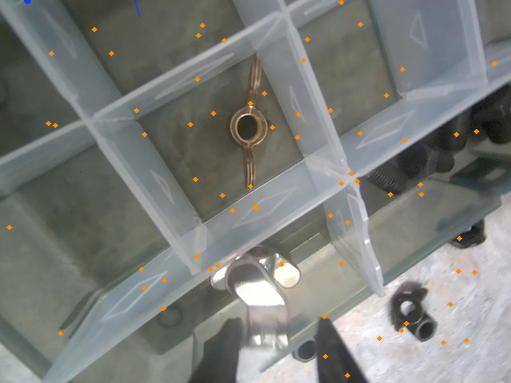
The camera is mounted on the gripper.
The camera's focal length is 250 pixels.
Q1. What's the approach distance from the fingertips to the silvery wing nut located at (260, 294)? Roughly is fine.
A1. around 30 mm

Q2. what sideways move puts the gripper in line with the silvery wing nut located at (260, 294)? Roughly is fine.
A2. left: 8 mm

